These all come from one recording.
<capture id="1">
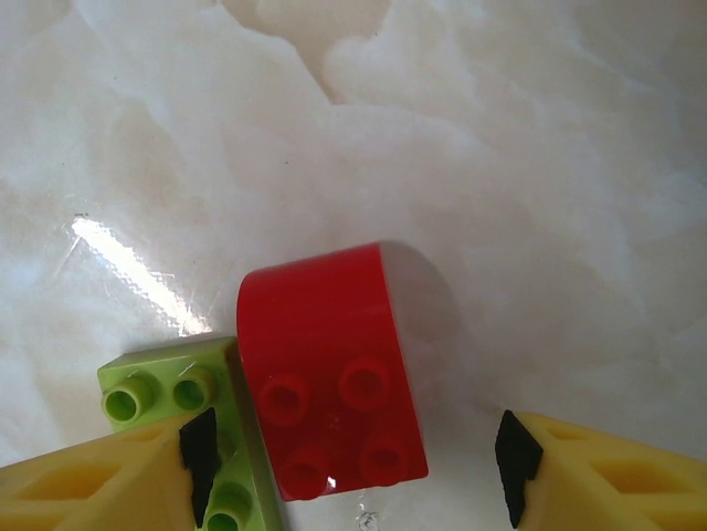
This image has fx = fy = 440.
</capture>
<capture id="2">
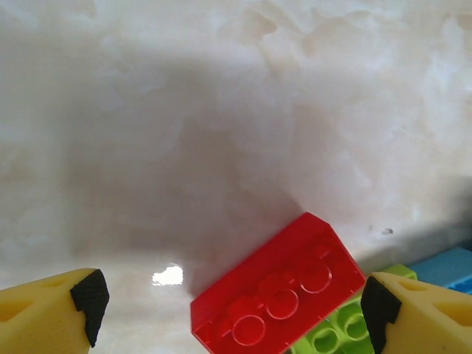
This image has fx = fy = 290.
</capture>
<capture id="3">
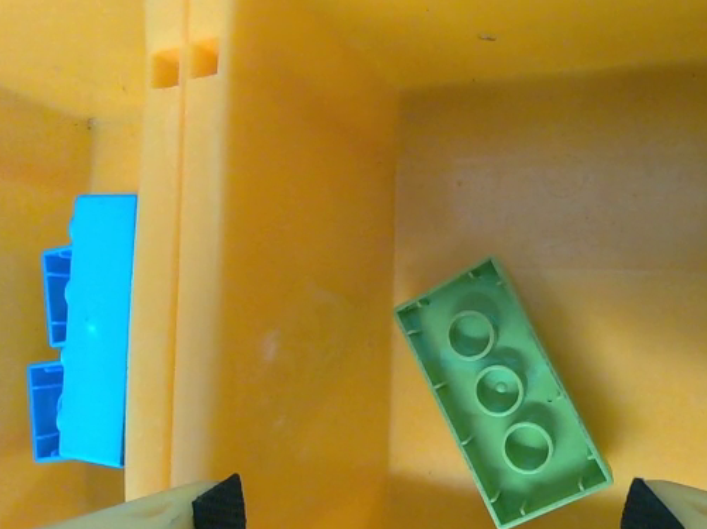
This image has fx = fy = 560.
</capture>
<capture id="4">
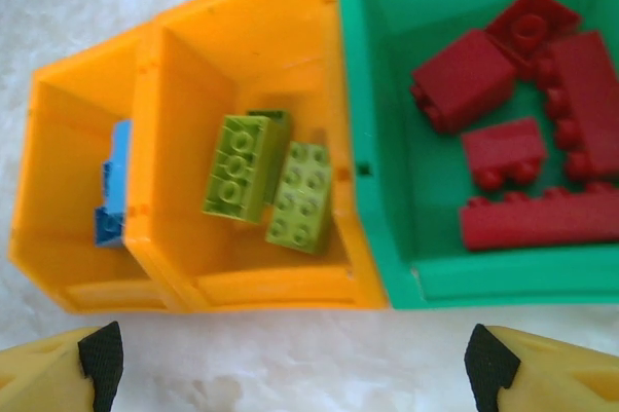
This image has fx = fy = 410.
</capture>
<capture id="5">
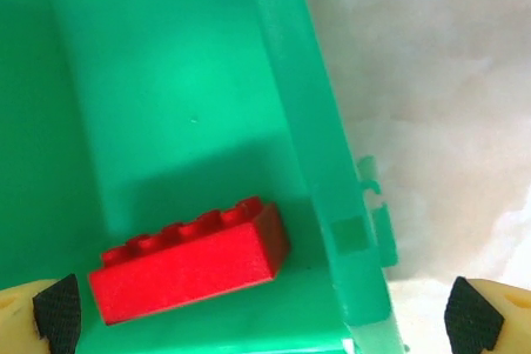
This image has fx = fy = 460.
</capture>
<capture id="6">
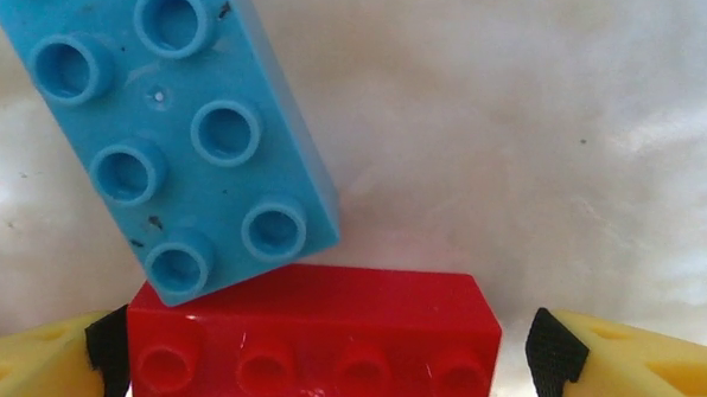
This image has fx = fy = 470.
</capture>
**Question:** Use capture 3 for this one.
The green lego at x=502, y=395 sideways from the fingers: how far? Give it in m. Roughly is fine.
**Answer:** Right 0.02 m.

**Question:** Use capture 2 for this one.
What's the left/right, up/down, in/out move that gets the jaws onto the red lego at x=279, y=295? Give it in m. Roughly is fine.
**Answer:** Right 0.02 m, then down 0.02 m, then forward 0.01 m.

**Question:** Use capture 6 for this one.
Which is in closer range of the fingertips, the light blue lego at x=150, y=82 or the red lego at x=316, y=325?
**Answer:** The red lego.

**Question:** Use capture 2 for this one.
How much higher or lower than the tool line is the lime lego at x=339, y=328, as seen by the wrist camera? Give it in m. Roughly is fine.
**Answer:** Down 0.05 m.

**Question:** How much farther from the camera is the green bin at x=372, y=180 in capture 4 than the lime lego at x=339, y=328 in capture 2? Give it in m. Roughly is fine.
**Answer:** 0.03 m.

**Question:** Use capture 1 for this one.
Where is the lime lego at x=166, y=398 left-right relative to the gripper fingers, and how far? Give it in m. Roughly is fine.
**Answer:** Left 0.04 m.

